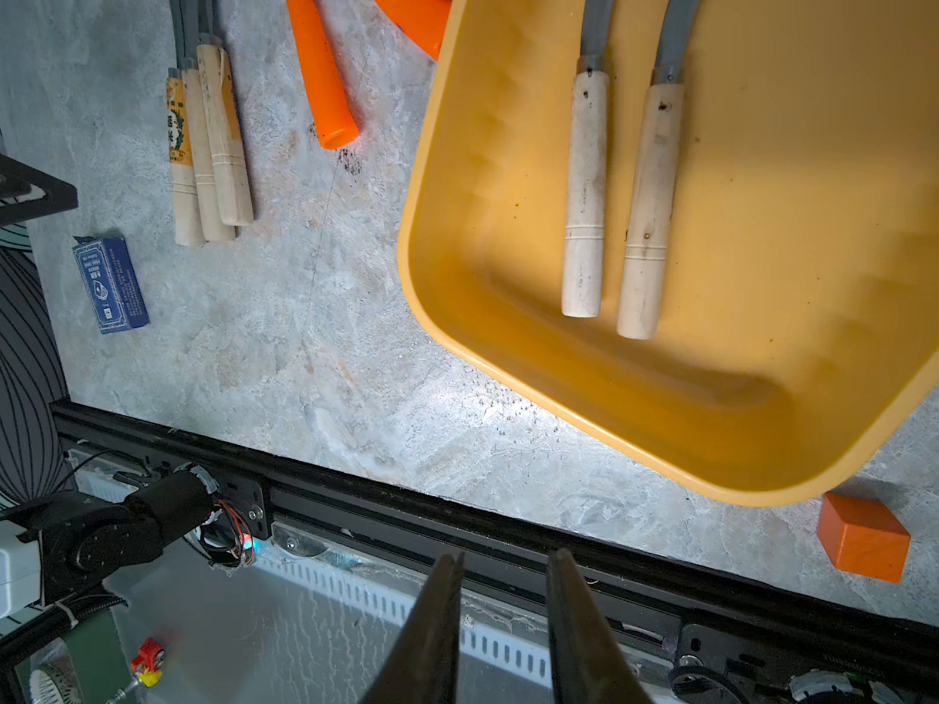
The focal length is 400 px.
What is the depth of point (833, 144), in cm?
20.4
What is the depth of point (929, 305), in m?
0.168
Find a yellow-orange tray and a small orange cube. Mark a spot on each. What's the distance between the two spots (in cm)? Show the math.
Yellow-orange tray: at (775, 244), depth: about 22.2 cm
Small orange cube: at (864, 535), depth: about 21.6 cm
Difference across the image: about 15.7 cm
Depth difference = 22.2 - 21.6 = 0.6 cm
Total distance = sqrt(difference across the image^2 + depth difference^2) = sqrt(15.7^2 + 0.6^2) = 15.7 cm
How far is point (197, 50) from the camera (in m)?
0.313
